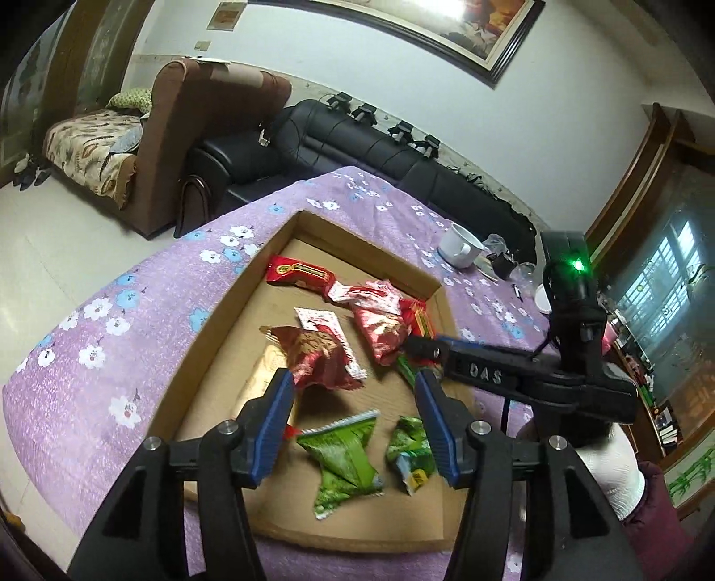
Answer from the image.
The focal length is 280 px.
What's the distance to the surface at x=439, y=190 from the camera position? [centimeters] It's 152.8 cm away.
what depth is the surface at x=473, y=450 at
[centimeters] Roughly 6.8 cm from the viewpoint.
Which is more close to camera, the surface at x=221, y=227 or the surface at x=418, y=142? The nearer one is the surface at x=221, y=227.
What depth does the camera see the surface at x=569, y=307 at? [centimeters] I'd estimate 11.3 cm.
